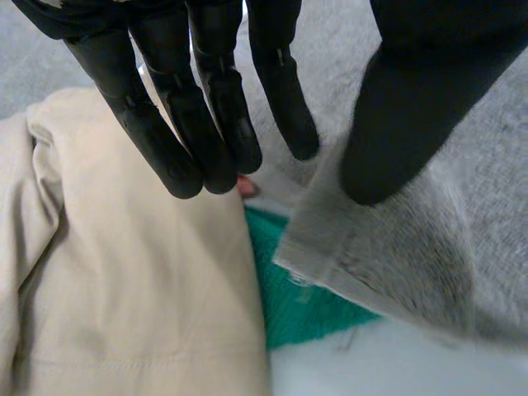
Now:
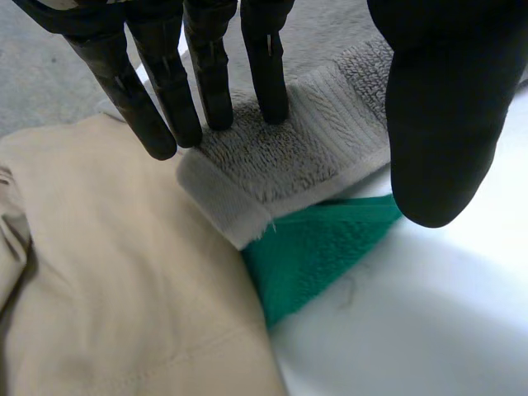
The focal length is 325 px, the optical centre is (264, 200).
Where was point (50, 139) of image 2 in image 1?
[92, 105]
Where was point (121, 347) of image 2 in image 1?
[131, 332]
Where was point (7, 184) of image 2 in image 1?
[49, 146]
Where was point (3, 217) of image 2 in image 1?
[42, 180]
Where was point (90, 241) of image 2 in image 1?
[116, 223]
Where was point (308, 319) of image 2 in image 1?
[306, 353]
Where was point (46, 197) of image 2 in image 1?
[81, 169]
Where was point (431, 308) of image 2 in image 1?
[426, 382]
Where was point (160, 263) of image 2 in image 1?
[177, 261]
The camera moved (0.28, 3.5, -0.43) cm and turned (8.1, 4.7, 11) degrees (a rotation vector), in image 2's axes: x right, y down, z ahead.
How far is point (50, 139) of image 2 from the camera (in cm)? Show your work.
Match in image 1: (92, 105)
Lens distortion: small
Without the rotation = (92, 105) rotated by (-8.1, -4.7, -11) degrees = (50, 187)
Disparity in y = 187 - 139 = 48 px
Pixels from centre = 187 - 200 = -13 px
Depth = (focal length * move down - pixels from centre * move ahead) / disparity = (325 * 3.5 - (-13) * (-0.43)) / 48 = (1137.5 - 5.59) / 48 = 1131.91 / 48 = 23.6 cm
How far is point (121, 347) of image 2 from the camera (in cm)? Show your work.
Match in image 1: (131, 332)
Lens distortion: small
Without the rotation = (131, 332) rotated by (-8.1, -4.7, -11) degrees = (123, 424)
Disparity in y = 424 - 347 = 77 px
Pixels from centre = 424 - 200 = 224 px
Depth = (focal length * move down - pixels from centre * move ahead) / disparity = (325 * 3.5 - 224 * (-0.43)) / 77 = (1137.5 - (-96.32)) / 77 = 1233.82 / 77 = 16.0 cm
